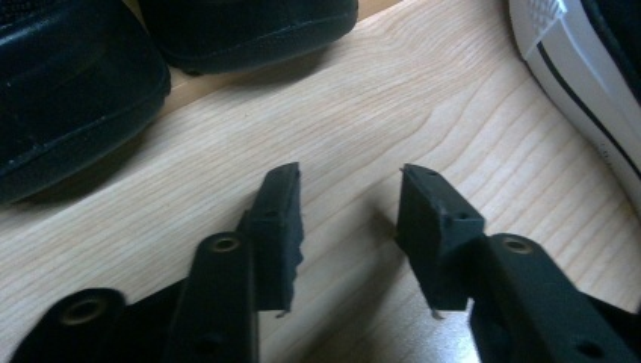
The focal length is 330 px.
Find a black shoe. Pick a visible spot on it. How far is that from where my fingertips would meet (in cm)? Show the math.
Where the fingertips would meet: pixel (348, 203), depth ≈ 11.4 cm
Black shoe: pixel (216, 35), depth ≈ 10.8 cm
Ahead = object depth - fingertip depth = 10.8 - 11.4 = -0.6 cm
Right of the fingertips ≈ -4.4 cm
Down from the fingertips ≈ -5.6 cm
Straight-line distance = √(ahead² + right² + down²) = √((-0.6)² + (-4.4)² + (-5.6)²) = 7.1 cm
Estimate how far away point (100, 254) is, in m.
0.102
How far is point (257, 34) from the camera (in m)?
0.106
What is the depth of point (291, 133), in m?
0.128
